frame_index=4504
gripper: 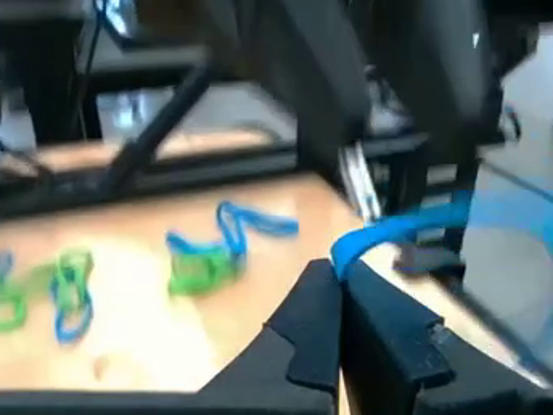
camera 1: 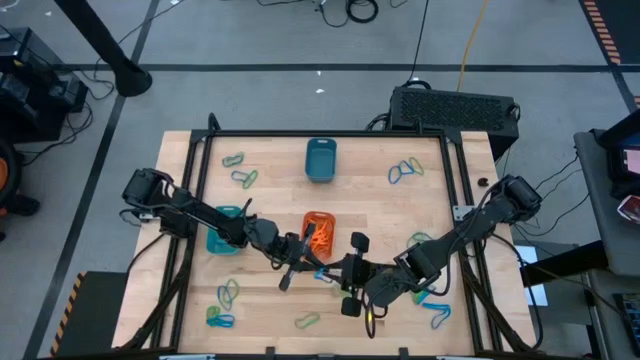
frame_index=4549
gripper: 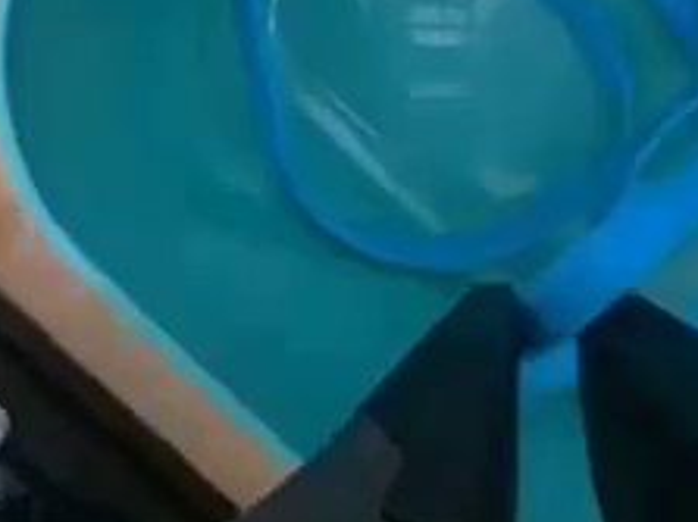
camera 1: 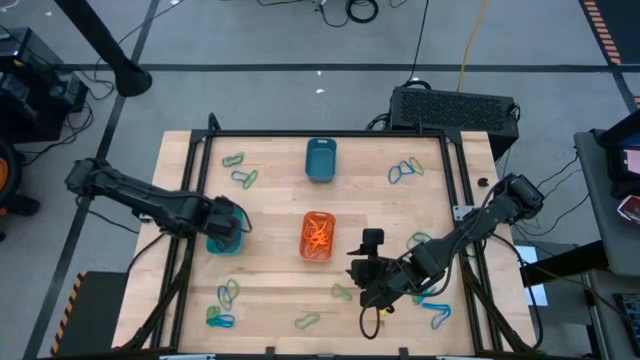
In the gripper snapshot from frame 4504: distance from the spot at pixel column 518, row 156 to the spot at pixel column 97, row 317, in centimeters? 282.2 centimetres
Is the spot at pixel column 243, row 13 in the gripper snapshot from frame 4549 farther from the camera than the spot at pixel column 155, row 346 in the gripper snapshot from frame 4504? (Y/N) N
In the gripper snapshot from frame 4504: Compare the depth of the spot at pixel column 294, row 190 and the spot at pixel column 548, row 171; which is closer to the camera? the spot at pixel column 294, row 190
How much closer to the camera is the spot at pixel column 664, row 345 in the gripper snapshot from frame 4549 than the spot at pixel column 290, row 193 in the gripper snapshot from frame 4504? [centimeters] 46.6 centimetres
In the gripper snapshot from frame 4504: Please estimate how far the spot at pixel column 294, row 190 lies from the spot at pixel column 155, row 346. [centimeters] 25.6 centimetres
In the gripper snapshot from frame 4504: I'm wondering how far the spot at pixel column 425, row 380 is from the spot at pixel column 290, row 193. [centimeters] 49.2 centimetres
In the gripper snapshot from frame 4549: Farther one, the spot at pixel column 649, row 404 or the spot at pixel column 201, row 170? the spot at pixel column 201, row 170
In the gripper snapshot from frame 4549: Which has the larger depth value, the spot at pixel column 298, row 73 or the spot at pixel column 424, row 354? the spot at pixel column 298, row 73
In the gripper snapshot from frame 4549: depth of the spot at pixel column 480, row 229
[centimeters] 15.8 centimetres
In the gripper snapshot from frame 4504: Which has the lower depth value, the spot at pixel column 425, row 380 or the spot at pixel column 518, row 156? the spot at pixel column 425, row 380
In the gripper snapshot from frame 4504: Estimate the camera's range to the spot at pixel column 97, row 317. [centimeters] 37.6 centimetres
